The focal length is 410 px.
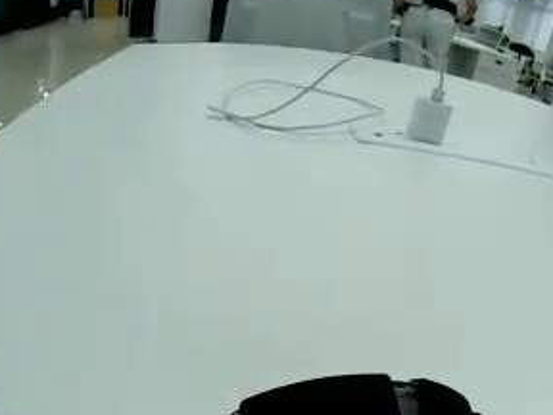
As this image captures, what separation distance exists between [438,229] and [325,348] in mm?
159

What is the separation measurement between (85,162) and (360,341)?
30.0cm

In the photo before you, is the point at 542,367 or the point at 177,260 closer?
the point at 542,367

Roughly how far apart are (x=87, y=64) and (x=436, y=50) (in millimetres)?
2947

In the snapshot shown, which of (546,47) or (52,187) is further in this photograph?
(546,47)

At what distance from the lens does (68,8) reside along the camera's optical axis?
179.00 inches

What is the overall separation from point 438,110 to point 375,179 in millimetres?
149

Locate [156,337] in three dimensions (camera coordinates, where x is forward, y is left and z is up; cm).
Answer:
(19.5, 6.3, -6.3)

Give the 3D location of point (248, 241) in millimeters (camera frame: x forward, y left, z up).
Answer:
(268, 18, -22)

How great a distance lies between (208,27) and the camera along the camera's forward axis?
170.39 inches

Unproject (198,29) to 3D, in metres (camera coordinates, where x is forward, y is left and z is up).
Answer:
(4.340, 0.966, 2.057)

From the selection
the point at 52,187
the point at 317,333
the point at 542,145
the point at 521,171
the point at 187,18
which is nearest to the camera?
the point at 317,333

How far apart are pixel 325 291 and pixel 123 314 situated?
11.7 centimetres

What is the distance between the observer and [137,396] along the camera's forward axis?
6.44 inches

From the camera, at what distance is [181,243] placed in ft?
0.858

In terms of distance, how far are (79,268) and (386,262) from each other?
200mm

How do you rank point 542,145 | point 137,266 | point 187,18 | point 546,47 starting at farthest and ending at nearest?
1. point 546,47
2. point 187,18
3. point 542,145
4. point 137,266

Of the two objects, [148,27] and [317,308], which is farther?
[148,27]

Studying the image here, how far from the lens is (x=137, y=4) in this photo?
4378mm

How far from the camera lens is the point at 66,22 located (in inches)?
184.15

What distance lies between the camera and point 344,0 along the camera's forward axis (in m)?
0.983

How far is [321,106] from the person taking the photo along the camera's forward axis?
53.8cm

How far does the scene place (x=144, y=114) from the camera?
472 millimetres
